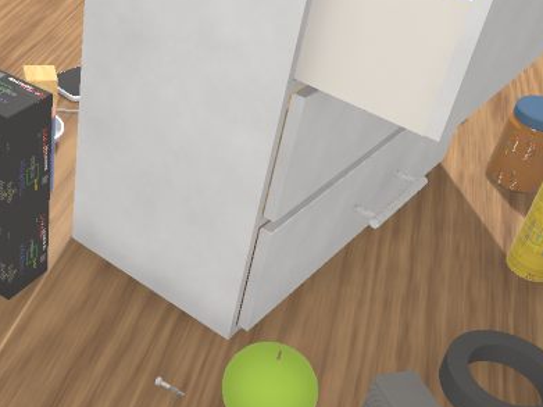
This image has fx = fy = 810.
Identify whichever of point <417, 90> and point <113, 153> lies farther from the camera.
point <113, 153>
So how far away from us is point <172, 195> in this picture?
roughly 75.5 centimetres
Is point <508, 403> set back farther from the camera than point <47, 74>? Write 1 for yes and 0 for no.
0
